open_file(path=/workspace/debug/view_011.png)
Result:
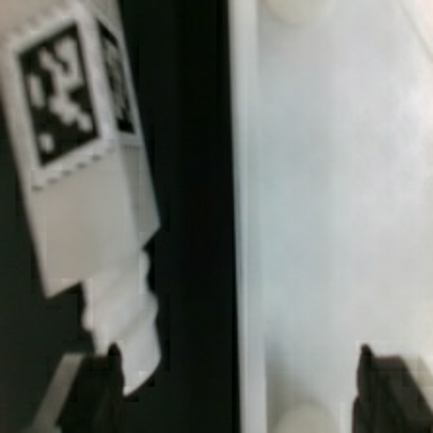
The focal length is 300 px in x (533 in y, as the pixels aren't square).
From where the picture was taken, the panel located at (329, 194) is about 12 cm away.
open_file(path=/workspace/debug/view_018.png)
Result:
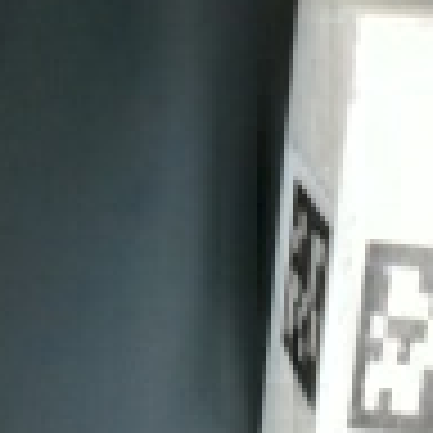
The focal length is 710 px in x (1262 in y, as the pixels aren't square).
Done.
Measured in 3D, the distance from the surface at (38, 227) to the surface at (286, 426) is 6 cm.
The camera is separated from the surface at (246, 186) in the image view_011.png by 12 cm.
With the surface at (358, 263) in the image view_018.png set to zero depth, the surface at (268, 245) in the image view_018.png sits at 3 cm.
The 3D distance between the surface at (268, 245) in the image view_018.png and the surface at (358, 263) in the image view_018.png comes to 3 cm.
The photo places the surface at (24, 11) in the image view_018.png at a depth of 14 cm.
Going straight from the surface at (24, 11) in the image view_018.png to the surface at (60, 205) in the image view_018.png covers 2 cm.
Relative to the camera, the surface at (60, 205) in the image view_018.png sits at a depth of 14 cm.
